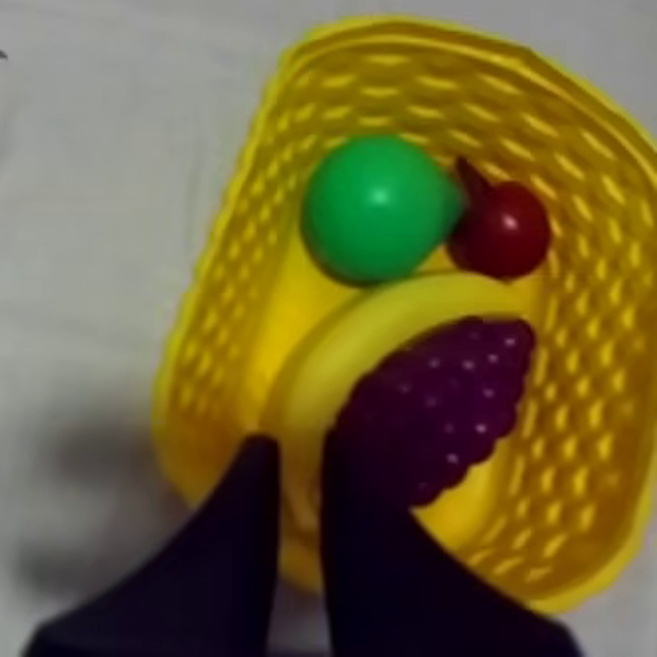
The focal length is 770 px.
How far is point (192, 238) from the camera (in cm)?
35.7
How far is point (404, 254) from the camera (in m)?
0.334
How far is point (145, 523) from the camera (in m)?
0.315
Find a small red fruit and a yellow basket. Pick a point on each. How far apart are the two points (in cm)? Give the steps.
Small red fruit: pixel (499, 234), depth ≈ 34.6 cm
Yellow basket: pixel (426, 82), depth ≈ 32.4 cm
Offset across the image ≈ 7.4 cm
Depth offset = 34.6 − 32.4 = 2.2 cm
Straight-line distance = √(offset across the image² + depth offset²) = √(7.4² + 2.2²) = 7.7 cm
